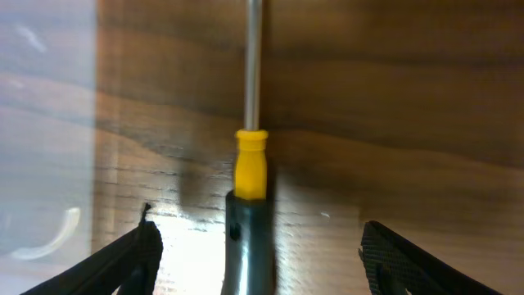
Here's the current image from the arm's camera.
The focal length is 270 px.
the screwdriver offset from the fingertips along pointing direction	1.0 cm
the screwdriver sideways distance from gripper	0.4 cm to the left
